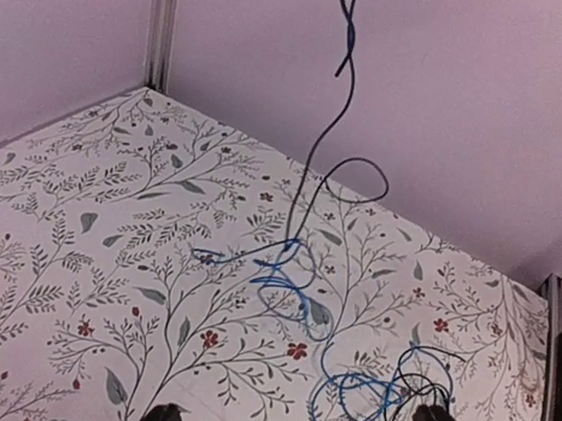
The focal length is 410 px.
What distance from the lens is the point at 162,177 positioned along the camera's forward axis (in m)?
0.479

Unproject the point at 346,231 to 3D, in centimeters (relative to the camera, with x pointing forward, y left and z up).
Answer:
(47.8, -7.7, -2.4)

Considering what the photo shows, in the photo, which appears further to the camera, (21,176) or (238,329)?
(21,176)

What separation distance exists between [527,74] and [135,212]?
479 millimetres

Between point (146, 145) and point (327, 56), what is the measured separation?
273 mm

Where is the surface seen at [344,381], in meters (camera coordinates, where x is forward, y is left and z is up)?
(0.324, -0.053, -0.145)

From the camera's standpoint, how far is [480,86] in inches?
17.75

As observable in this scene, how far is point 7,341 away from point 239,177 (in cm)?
32.8

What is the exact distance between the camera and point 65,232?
37.9 cm

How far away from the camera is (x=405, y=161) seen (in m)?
0.552

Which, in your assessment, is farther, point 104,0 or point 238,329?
point 104,0

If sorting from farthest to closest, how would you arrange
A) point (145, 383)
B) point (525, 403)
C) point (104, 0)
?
point (104, 0)
point (525, 403)
point (145, 383)

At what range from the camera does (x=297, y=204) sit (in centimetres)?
49.8

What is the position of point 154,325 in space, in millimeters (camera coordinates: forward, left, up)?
(328, 107, -96)

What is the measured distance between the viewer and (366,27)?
1.608 feet

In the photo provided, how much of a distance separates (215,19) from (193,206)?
33.0 centimetres

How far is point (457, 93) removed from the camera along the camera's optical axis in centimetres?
47.1

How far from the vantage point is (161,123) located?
0.571 metres

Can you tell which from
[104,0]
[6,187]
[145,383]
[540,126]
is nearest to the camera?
[145,383]

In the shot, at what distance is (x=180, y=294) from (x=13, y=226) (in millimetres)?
196

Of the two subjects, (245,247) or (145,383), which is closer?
(145,383)

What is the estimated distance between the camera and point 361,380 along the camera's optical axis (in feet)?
1.077

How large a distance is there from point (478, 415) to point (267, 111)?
1.666 ft
